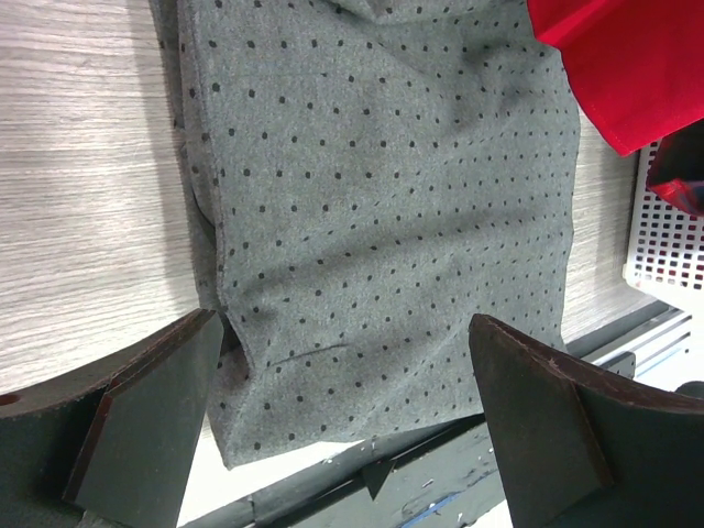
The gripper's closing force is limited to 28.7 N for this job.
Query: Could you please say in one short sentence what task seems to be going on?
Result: The gripper seems to be handling or folding a piece of cloth.
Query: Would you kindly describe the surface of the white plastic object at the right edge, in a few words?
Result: a grid of small holes
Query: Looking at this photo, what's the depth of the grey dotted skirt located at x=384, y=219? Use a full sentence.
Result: In camera coordinates, the grey dotted skirt located at x=384, y=219 has a depth of 31.1 cm.
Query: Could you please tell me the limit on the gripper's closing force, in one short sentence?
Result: The gripper's closing force is limited to 28.7 N.
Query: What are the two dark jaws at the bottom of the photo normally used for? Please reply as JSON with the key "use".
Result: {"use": "gripping and holding objects"}
